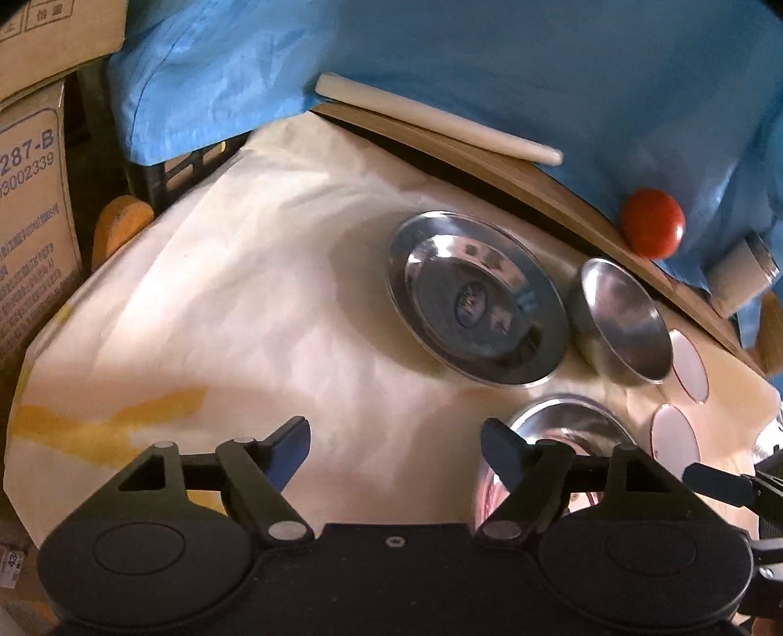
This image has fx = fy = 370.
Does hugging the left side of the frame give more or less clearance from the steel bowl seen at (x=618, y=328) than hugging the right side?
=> More.
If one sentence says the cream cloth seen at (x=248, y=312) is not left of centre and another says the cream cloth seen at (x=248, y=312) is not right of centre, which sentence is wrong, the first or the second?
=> The first.
